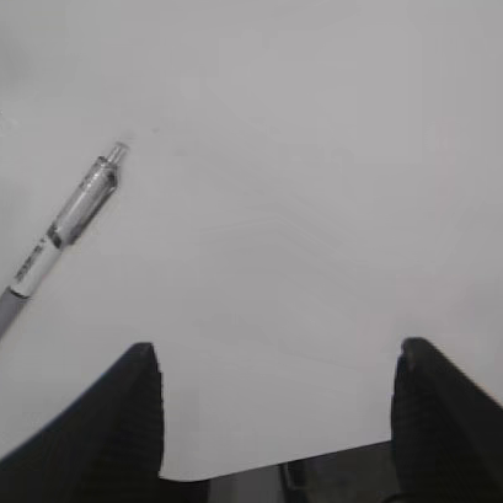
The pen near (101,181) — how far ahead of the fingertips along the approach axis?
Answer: About 20 centimeters.
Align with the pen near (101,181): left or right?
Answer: That's left.
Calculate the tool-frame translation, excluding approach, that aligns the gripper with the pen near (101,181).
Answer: It's 9 centimeters to the left and 3 centimeters down in the gripper's frame.
